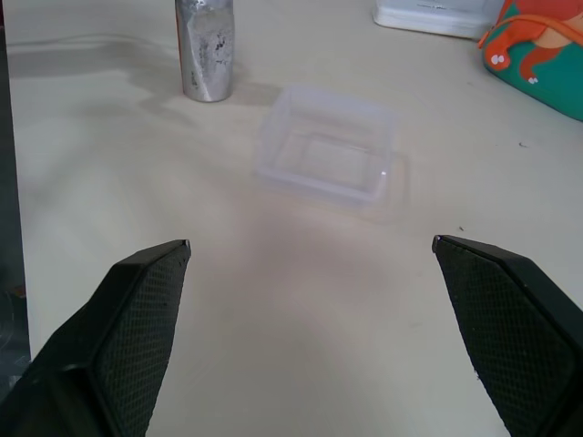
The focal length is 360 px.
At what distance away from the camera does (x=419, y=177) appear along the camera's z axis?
0.33 metres

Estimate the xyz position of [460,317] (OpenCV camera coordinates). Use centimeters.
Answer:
(4.4, 2.5, 8.9)

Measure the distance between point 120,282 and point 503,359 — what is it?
0.254ft

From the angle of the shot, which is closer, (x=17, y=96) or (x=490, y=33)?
(x=17, y=96)

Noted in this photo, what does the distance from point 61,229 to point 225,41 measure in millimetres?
226

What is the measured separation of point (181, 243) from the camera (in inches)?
3.90

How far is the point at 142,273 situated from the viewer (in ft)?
0.24

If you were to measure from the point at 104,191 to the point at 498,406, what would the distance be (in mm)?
270

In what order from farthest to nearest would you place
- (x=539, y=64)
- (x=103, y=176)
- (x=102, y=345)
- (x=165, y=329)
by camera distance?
1. (x=539, y=64)
2. (x=103, y=176)
3. (x=165, y=329)
4. (x=102, y=345)

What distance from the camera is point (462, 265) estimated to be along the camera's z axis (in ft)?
0.29

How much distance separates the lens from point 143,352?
6.9 centimetres

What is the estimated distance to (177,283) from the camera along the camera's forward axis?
0.307ft

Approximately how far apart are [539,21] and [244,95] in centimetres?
41.3

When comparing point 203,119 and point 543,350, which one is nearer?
point 543,350

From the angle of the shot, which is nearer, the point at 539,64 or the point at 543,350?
the point at 543,350

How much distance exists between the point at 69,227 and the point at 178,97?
0.19 meters

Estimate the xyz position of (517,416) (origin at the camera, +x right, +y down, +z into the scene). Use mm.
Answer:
(44, 38, 67)

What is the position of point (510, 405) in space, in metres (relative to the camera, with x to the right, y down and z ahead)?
(0.044, 0.037, 0.069)

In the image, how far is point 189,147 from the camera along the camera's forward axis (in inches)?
12.45

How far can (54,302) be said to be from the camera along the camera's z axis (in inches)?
8.00

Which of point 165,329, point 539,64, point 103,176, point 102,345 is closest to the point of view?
point 102,345

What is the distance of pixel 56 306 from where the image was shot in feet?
0.66

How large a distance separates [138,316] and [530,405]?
2.90 inches
